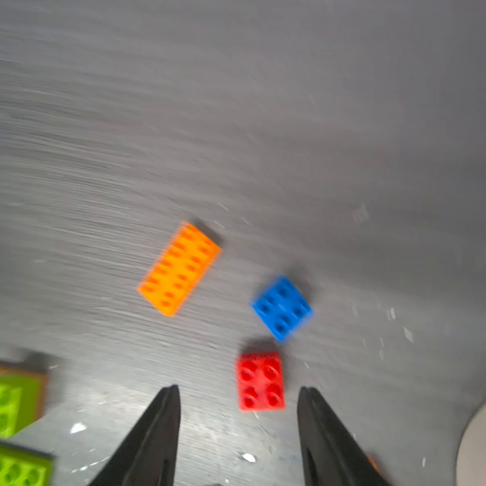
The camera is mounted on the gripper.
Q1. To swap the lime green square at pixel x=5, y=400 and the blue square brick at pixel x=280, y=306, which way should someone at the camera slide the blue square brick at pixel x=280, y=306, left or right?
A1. left

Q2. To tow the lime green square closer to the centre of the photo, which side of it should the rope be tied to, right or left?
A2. right

